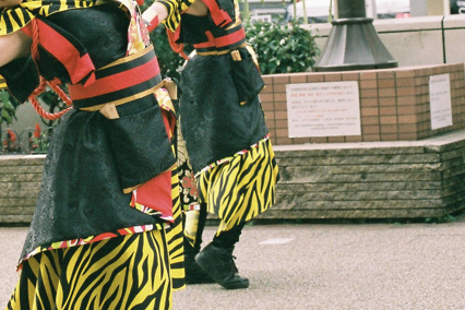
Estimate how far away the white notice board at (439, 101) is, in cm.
938.3
